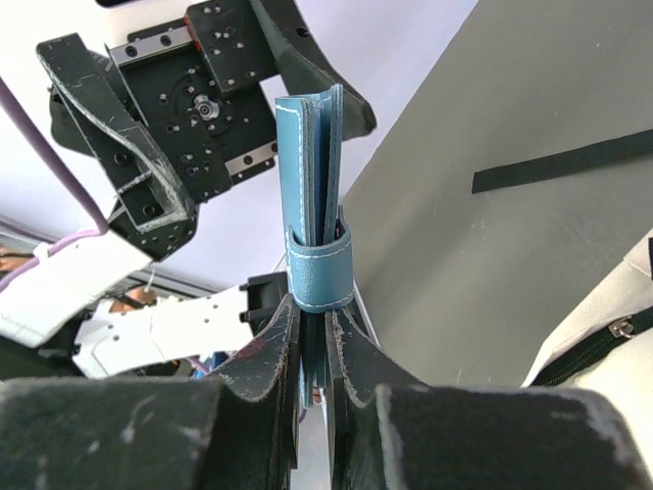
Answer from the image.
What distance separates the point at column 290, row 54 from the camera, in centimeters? 22 cm
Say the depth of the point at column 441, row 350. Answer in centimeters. 40 cm
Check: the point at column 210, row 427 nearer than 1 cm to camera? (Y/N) N
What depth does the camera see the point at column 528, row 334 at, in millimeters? 329 mm
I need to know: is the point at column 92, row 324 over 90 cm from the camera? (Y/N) N
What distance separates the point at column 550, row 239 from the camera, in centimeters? 34 cm
